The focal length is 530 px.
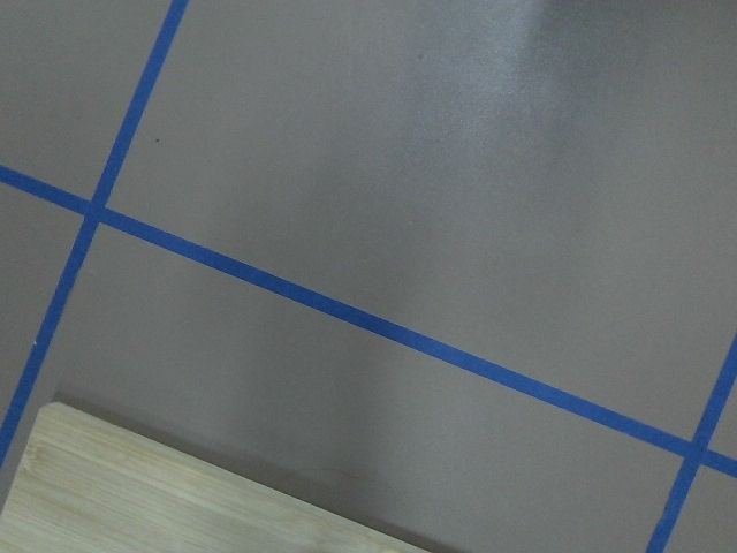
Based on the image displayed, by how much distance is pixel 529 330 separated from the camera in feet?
1.080

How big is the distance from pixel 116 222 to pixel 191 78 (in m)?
0.104

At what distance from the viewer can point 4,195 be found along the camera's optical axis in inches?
13.60

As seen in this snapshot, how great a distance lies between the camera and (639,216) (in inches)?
12.89

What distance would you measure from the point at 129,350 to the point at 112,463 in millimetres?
68

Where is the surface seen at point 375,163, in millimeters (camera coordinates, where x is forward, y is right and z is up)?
(335, 4, 70)

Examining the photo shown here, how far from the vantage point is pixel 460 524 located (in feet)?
1.080

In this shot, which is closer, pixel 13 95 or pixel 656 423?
pixel 656 423

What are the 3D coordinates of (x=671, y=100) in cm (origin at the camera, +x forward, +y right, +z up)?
(32.8, 18.6, 10.7)

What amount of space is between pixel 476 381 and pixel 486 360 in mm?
15

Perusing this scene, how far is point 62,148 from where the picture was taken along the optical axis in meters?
0.344

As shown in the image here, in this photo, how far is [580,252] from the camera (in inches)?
12.94

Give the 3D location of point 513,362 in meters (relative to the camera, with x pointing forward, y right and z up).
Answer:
(0.329, 0.088, -0.054)

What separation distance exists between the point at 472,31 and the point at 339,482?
0.294 meters

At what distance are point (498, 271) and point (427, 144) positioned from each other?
9.1 cm

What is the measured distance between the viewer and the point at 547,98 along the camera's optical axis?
331 mm

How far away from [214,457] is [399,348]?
135 millimetres

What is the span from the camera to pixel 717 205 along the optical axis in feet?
1.068

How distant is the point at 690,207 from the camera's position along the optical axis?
0.326m
